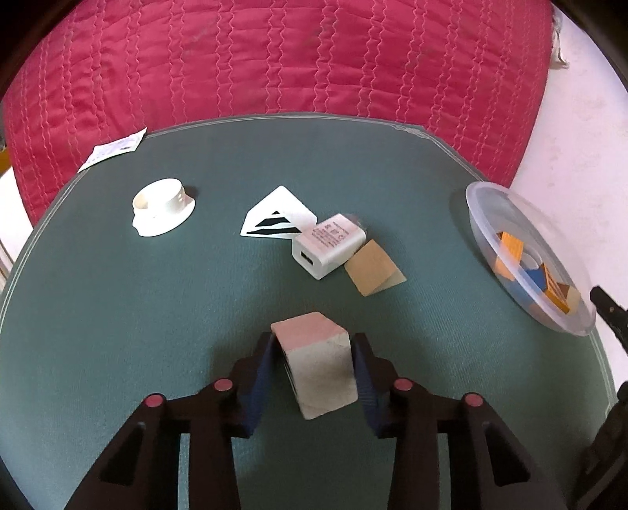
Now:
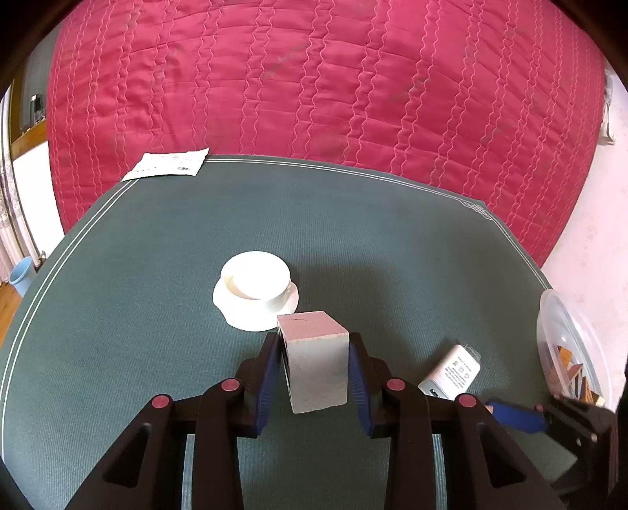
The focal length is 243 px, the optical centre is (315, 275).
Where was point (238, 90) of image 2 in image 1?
[164, 72]
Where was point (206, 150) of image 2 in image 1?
[145, 129]
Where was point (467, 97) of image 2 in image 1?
[381, 30]
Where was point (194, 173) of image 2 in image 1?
[134, 149]
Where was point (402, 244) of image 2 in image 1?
[306, 158]
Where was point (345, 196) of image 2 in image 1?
[260, 134]
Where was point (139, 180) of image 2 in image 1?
[89, 168]
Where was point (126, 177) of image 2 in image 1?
[79, 170]
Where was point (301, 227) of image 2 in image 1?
[212, 162]
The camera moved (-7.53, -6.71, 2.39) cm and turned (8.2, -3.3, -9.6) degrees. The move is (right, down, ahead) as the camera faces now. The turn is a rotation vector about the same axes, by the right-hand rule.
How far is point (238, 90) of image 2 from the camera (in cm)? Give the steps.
In image 1: (164, 72)
Lens distortion: too large to triangulate
Estimated depth ~ 32.2 cm
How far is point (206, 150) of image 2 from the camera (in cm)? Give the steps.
In image 1: (145, 129)
Lens distortion: too large to triangulate
Estimated depth ~ 36.8 cm
